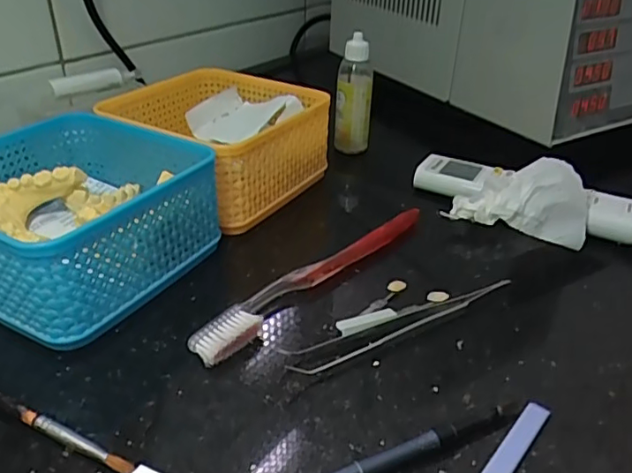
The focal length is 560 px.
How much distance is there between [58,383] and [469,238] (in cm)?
27.0

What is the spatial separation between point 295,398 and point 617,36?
0.454 metres

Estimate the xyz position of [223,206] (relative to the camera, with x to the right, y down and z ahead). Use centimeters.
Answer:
(-5.9, -1.9, 36.1)

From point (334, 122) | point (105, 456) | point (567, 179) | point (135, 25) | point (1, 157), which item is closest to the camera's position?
point (105, 456)

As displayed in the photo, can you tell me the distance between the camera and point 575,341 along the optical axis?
29.4 cm

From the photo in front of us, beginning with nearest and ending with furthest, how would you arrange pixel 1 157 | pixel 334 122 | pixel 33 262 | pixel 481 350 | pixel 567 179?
1. pixel 33 262
2. pixel 481 350
3. pixel 1 157
4. pixel 567 179
5. pixel 334 122

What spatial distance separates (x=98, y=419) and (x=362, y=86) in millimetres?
360

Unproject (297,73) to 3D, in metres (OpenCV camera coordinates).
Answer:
(-0.027, -0.235, 0.813)

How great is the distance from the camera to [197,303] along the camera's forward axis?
315 mm

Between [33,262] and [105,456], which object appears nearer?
[105,456]

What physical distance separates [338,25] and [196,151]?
0.435 m

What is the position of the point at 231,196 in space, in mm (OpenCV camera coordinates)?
(-53, -25, 357)

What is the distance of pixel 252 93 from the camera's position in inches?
18.08

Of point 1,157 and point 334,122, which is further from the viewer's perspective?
point 334,122

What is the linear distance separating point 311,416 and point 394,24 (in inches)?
19.49

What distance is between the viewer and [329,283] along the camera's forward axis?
32.7 cm

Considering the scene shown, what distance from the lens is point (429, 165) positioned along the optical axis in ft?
1.545

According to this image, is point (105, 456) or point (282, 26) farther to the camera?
point (282, 26)

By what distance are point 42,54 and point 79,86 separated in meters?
0.115

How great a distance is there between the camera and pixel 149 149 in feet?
1.189

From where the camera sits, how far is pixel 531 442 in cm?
23.8

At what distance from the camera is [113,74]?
49.4 centimetres

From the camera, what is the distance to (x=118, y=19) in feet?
3.292
